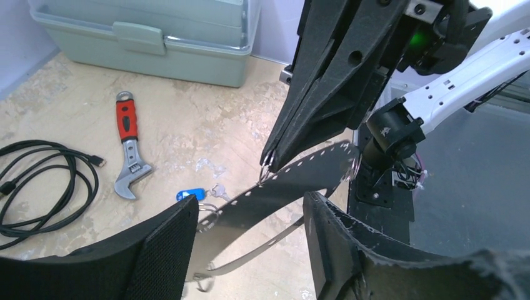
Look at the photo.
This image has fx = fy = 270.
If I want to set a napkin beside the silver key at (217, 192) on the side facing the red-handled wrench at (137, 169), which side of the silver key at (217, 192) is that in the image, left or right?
left
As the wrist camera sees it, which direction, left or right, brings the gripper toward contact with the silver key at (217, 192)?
left
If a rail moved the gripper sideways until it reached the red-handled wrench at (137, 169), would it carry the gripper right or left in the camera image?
left
